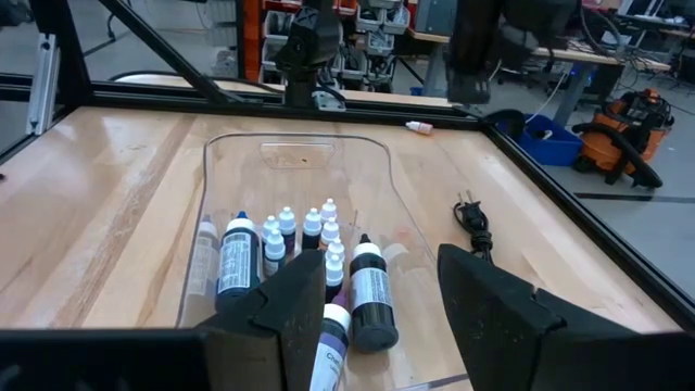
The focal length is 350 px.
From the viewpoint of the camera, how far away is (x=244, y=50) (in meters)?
2.32

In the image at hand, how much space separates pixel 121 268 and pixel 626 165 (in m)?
3.01

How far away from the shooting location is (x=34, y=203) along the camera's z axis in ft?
1.18

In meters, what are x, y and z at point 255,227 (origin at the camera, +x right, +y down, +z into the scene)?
(-0.095, 0.029, 0.359)

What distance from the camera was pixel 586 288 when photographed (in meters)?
0.36

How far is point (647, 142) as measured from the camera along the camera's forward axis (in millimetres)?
2355

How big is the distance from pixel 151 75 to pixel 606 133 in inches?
108.51

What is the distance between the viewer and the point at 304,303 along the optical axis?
0.244 ft

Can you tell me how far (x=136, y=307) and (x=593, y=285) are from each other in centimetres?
43.6

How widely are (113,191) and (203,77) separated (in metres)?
0.26

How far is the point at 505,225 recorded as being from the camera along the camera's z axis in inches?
17.24

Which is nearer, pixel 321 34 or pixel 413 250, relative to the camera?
pixel 413 250

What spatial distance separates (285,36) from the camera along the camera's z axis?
2006 millimetres

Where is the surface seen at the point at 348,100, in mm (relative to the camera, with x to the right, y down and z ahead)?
(-1, -192, 684)

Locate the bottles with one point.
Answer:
(311, 231)

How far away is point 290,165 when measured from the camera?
488 mm

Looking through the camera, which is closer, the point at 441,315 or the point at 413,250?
the point at 441,315

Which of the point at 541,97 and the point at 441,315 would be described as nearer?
the point at 441,315
